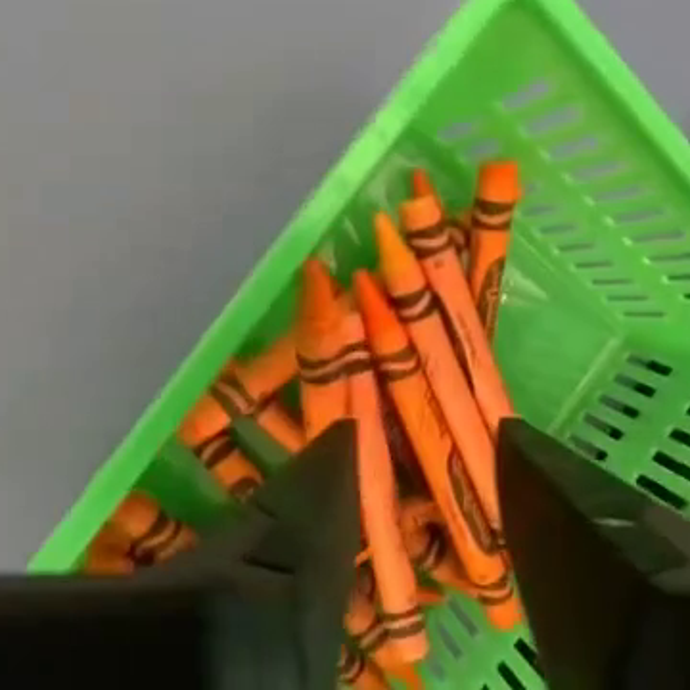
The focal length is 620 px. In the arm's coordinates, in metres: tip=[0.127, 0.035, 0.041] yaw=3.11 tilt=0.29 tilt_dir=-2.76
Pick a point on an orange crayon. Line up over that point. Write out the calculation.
Orange crayon: at (399, 365)
Spot straight below the gripper: (393, 401)
Offset right in the picture ≈ 0.002 m
Offset up in the picture ≈ 0.008 m
Picture right, in the arm's axes = (cos(yaw), sin(yaw)) = (cos(3.11), sin(3.11)) = (-1.000, 0.032)
Picture up, in the arm's axes = (-sin(yaw), cos(yaw)) = (-0.032, -1.000)
Move = offset right × picture right + offset up × picture up = 0.002 × (-1.000, 0.032) + 0.008 × (-0.032, -1.000) = (-0.002, -0.008) m
New position = tip + move = (0.127, 0.035) + (-0.002, -0.008) = (0.125, 0.027) m
Length of the move = √((-0.002)² + (-0.008)²) = 0.008 m
Already lined up (within 0.02 m)? 0.008 < 0.02, so yes
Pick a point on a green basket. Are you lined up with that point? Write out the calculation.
Green basket: at (675, 351)
Spot straight below the gripper: (393, 401)
Offset right in the picture ≈ 0.082 m
Offset up in the picture ≈ 0.003 m
Picture right, in the arm's axes = (cos(yaw), sin(yaw)) = (cos(3.11), sin(3.11)) = (-1.000, 0.032)
Picture up, in the arm's axes = (-sin(yaw), cos(yaw)) = (-0.032, -1.000)
Move = offset right × picture right + offset up × picture up = 0.082 × (-1.000, 0.032) + 0.003 × (-0.032, -1.000) = (-0.082, 0.000) m
New position = tip + move = (0.127, 0.035) + (-0.082, 0.000) = (0.045, 0.035) m
Length of the move = √((-0.082)² + 0.000²) = 0.082 m
Lined up (within 0.02 m)? 0.082 ≥ 0.02, so no
